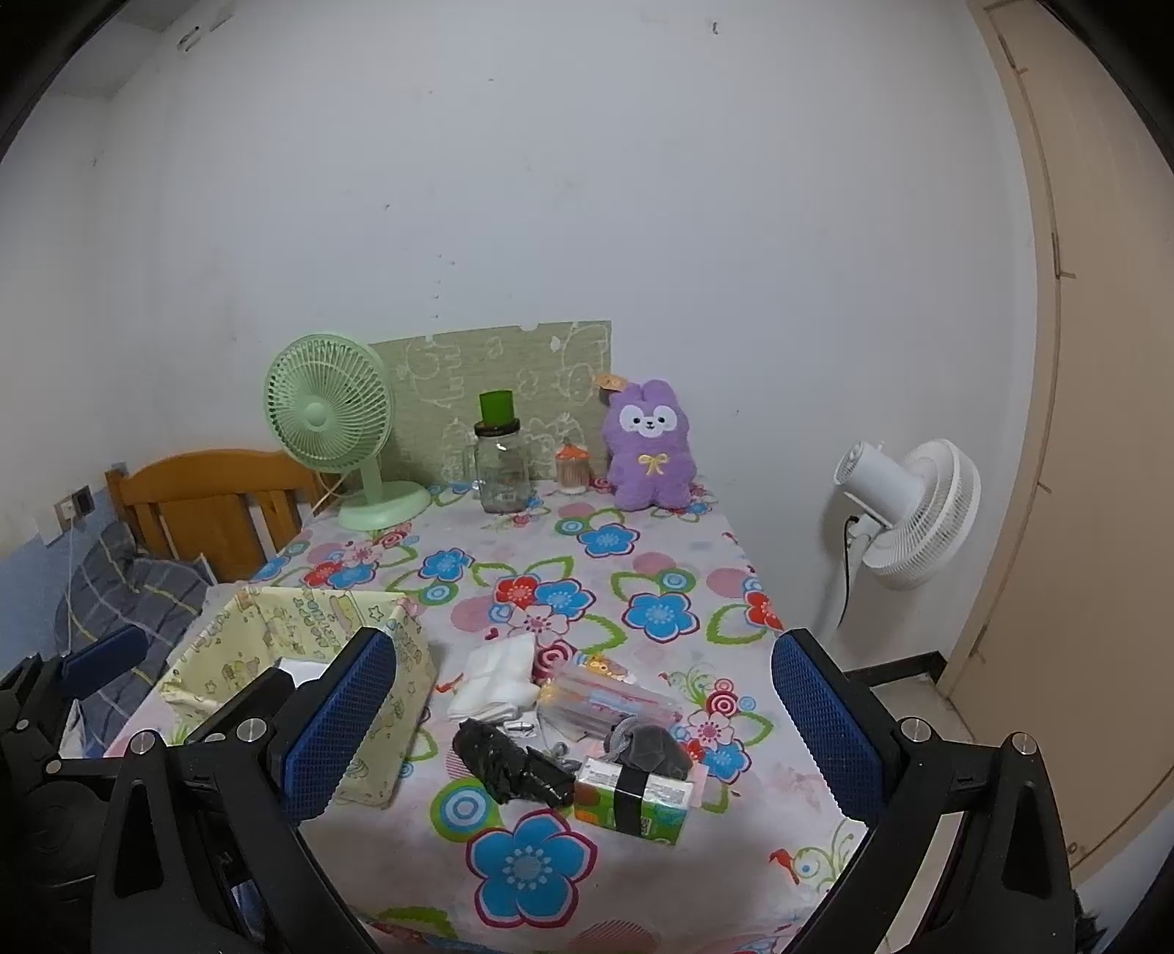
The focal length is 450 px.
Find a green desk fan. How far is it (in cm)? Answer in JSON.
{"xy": [328, 392], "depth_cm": 54.5}
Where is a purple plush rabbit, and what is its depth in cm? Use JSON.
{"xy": [646, 428], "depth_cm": 69.1}
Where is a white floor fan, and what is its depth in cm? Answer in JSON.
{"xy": [919, 505], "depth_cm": 61.4}
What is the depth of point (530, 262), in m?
0.68
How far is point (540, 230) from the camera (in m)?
0.66
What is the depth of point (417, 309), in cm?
71.2
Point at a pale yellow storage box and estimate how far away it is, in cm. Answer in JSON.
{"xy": [266, 624], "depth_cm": 36.6}
